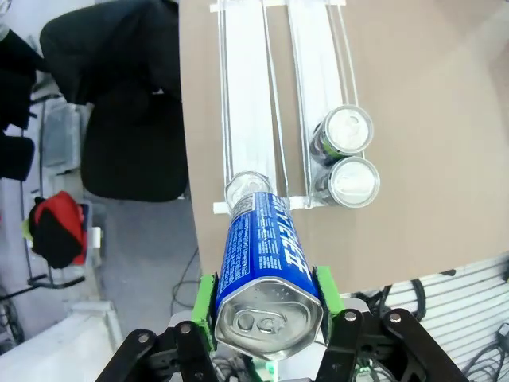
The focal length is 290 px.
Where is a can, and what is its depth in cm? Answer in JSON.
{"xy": [343, 134], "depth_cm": 29.6}
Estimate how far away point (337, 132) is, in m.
0.297
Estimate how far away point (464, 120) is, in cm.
42.4
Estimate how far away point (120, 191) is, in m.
0.976
